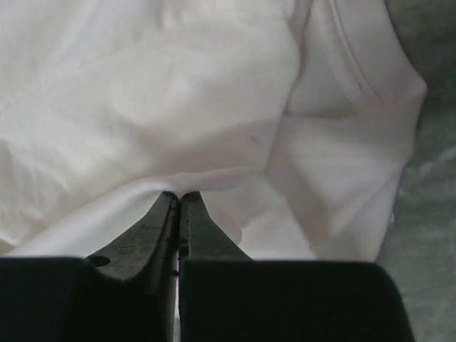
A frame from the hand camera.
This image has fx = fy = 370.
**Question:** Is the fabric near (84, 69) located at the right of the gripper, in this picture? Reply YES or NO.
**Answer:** NO

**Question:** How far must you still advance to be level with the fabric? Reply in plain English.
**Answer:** The fabric lies ahead of the gripper tips, along the gripper axis, by 7 cm.

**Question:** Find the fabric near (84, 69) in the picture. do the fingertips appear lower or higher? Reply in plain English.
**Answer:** In the picture, the fingertips appear lower than the fabric near (84, 69).

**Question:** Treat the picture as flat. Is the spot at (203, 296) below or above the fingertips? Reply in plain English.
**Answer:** In the picture, the spot at (203, 296) is below the fingertips.

